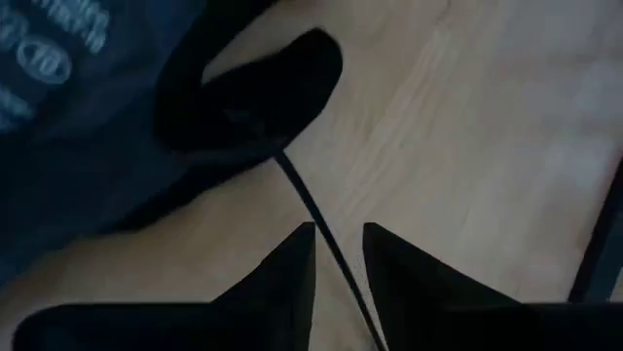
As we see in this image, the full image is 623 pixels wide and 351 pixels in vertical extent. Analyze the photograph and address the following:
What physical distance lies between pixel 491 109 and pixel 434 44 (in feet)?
0.179

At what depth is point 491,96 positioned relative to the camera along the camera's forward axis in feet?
0.558

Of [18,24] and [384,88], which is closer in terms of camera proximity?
[18,24]

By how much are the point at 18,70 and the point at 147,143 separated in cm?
2.8

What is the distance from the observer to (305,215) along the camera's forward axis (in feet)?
0.414

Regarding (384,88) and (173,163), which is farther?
(384,88)

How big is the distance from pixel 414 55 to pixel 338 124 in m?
0.050

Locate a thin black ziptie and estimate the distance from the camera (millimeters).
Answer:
[311, 199], 126 millimeters

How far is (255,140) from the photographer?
9.9 centimetres

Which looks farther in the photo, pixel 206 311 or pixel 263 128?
pixel 263 128

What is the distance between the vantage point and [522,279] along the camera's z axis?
0.697 ft

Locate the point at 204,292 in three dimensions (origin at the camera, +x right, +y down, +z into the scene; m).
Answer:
(-0.038, 0.040, 0.110)

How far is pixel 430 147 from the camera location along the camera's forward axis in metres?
0.153

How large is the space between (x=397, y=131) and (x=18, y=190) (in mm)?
129

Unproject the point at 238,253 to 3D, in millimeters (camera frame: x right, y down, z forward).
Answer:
(-27, 27, 115)

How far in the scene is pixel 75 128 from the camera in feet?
0.238

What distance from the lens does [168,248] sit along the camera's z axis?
0.341 ft

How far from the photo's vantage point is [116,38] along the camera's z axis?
0.222 ft
